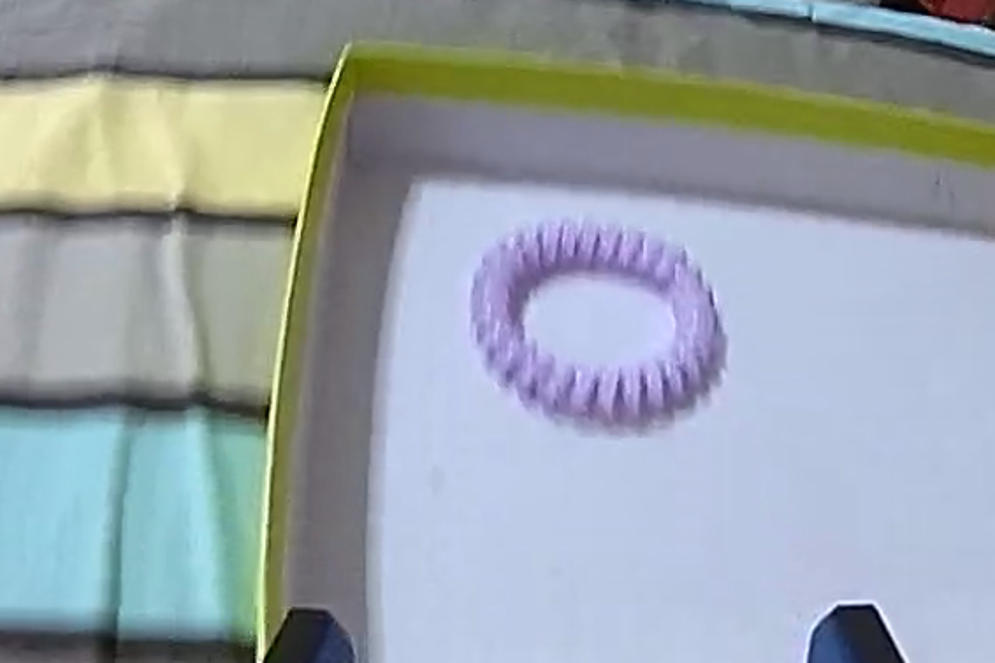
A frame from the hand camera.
(1) Could you tell me the width of the purple coil near 663,386, in millimetres?
Solution: around 55 millimetres
